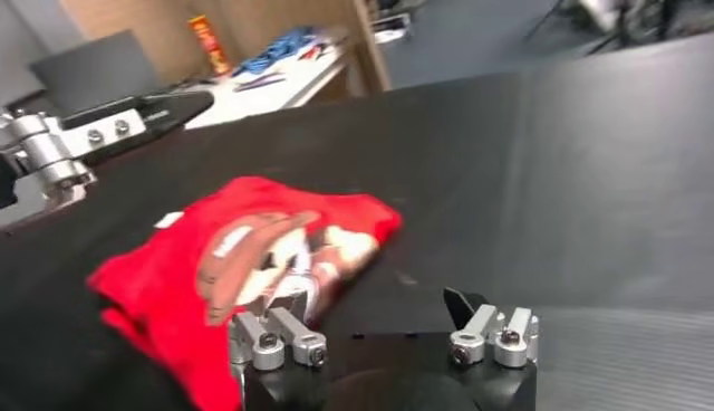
Input: So how far away from us is pixel (422, 55) in this picture (m)? Round it. Digits only.
Output: 3.46
Input: So how far away from us is pixel (184, 191) in this picture (m)? Round it. Digits only.
Output: 0.59
Input: So how far away from us is pixel (222, 68) in this picture (m)? Round it. Digits only.
Output: 1.42
Input: So how far away from us is pixel (495, 87) in this picture (m)? Round it. Digits only.
Output: 0.51
Input: So how far away from us is pixel (485, 370) in this picture (m)? Round it. Digits only.
Output: 0.14
Input: So how far away from us is pixel (383, 20) in this picture (m)? Round it. Digits only.
Output: 4.63
